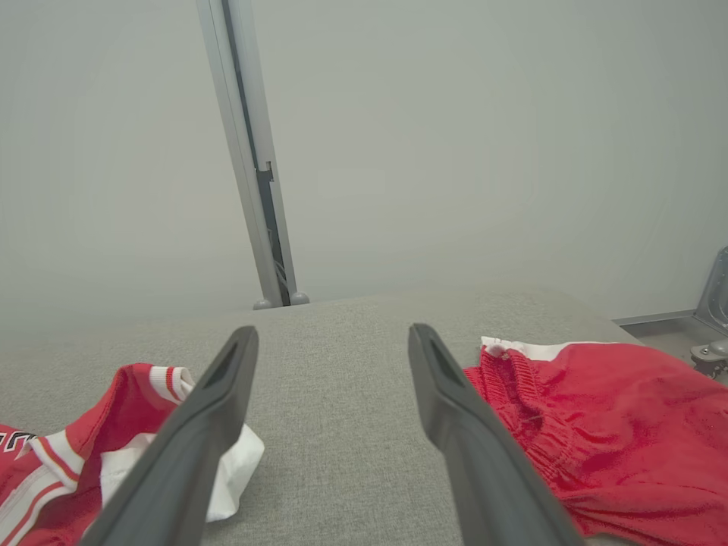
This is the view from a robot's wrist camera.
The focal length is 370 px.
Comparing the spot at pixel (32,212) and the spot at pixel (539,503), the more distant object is the spot at pixel (32,212).
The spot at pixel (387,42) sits 24.4 inches from the camera.
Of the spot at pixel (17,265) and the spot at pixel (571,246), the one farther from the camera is the spot at pixel (571,246).
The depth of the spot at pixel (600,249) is 32.7 inches.
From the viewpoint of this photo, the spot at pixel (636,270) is 34.1 inches away.
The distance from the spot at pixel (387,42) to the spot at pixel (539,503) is 27.1 inches.
